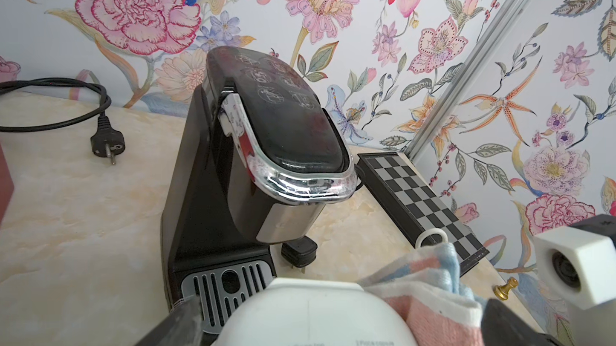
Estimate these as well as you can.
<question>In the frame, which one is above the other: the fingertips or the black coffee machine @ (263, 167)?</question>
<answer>the black coffee machine @ (263, 167)</answer>
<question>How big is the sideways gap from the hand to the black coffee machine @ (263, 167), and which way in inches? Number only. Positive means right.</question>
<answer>-2.0</answer>
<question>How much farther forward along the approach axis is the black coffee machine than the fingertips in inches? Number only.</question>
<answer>4.0</answer>
